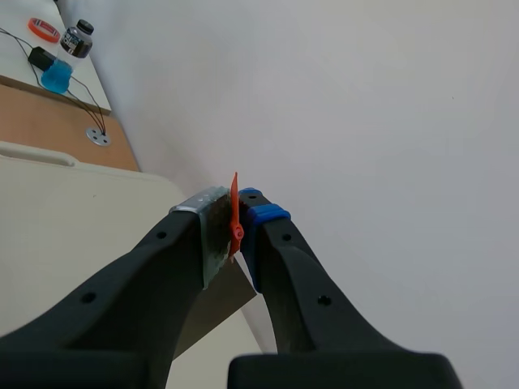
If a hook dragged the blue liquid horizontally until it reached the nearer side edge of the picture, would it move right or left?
Left.
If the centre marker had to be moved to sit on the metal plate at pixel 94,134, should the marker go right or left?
Left.
